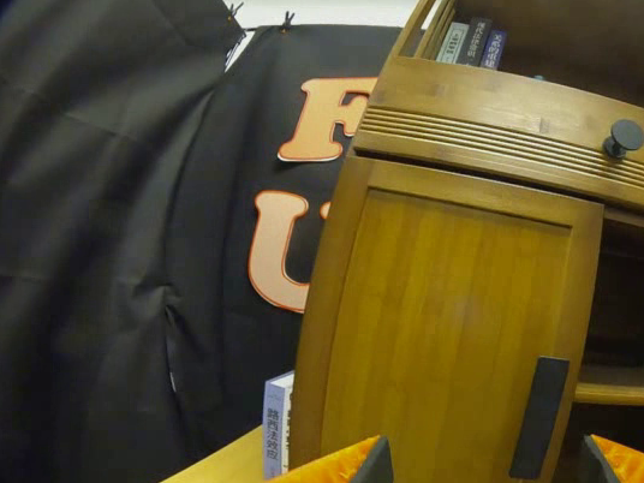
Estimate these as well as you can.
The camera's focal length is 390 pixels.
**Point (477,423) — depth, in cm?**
28.8 cm

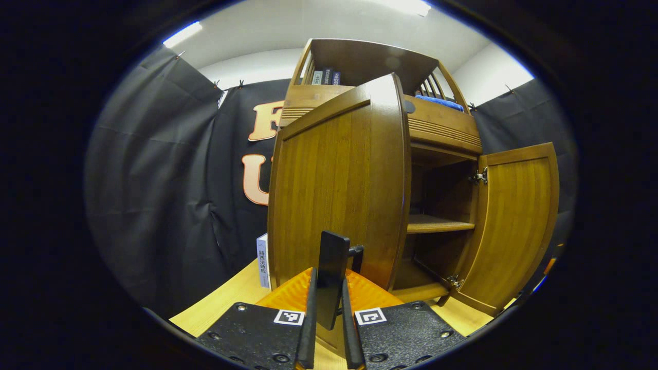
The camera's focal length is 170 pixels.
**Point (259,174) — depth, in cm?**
82.4 cm

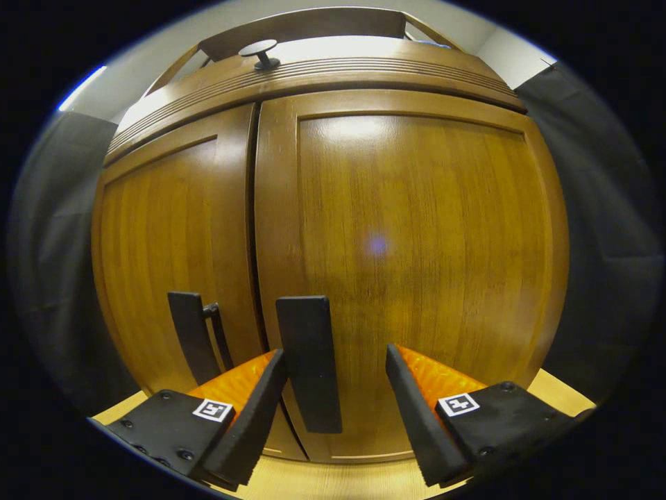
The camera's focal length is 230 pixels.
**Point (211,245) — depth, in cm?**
15.9 cm

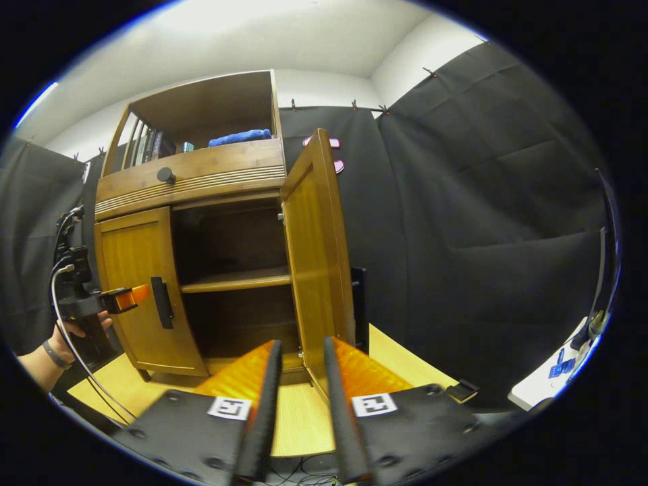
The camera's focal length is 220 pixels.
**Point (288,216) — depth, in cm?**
43.0 cm

